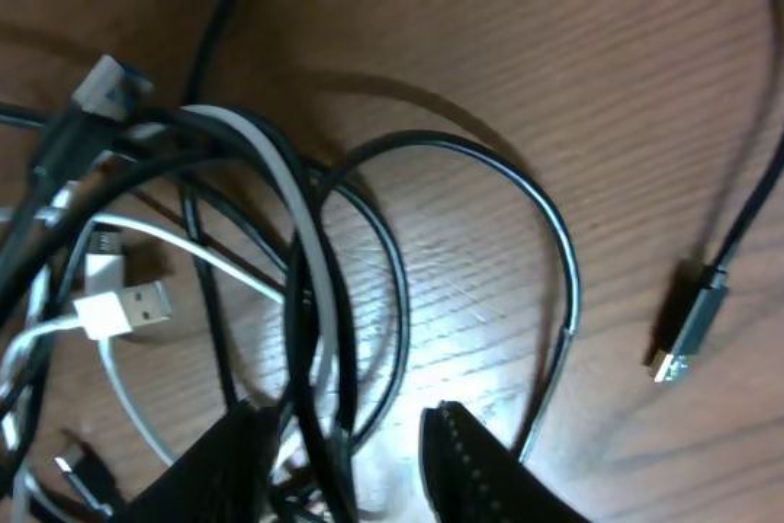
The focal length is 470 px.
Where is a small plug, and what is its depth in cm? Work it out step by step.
Location: (700, 291)
Opposite edges: (662, 381), (708, 266)
Size in pixels = sqrt((708 - 662)^2 + (381 - 266)^2) = 124 px
Real size ≈ 4.7 cm
Depth = focal length * real size / size in pixels = 470 * 4.7 / 124 = 17.8 cm
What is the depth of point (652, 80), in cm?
14.9
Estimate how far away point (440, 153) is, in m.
0.150
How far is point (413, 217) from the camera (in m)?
0.156
